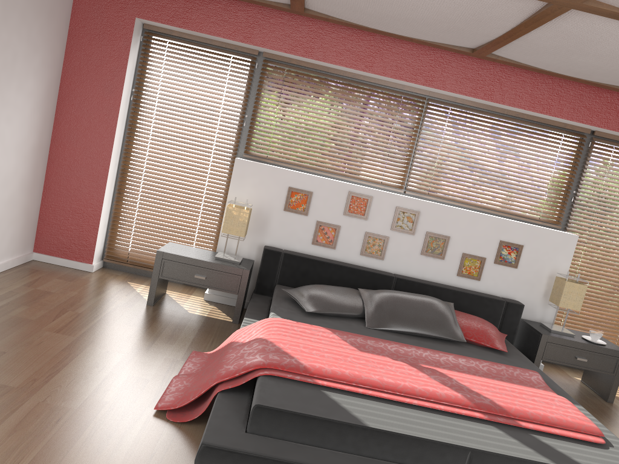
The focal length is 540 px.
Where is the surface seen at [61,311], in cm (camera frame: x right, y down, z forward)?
(-162, 52, 351)

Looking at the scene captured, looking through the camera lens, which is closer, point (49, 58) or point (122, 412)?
point (122, 412)

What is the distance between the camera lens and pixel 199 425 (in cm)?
251

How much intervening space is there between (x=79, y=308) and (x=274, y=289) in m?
1.43

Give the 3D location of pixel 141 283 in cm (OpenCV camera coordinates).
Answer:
(-141, 43, 451)

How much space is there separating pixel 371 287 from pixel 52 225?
2.68 meters

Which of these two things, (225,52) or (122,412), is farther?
(225,52)

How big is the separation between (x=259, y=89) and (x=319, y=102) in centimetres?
52

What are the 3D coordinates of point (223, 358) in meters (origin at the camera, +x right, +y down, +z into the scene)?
(-0.44, 0.65, 2.76)

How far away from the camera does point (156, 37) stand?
14.7ft

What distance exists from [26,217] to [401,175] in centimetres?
307

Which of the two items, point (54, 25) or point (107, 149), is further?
point (107, 149)

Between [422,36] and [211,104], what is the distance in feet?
5.90

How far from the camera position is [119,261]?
468 cm

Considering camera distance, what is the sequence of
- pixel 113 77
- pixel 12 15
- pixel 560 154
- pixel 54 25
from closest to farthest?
pixel 12 15 < pixel 54 25 < pixel 113 77 < pixel 560 154

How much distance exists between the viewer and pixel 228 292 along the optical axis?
13.1 feet

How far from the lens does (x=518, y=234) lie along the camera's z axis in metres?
4.43

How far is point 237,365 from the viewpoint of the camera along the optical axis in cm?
258

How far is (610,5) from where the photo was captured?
2.65 metres

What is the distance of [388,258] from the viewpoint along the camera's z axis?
4.44 m

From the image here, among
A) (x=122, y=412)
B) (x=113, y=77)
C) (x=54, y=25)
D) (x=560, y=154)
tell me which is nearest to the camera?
(x=122, y=412)

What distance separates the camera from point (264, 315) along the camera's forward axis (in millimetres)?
3780

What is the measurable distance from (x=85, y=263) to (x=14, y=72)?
1.61 m
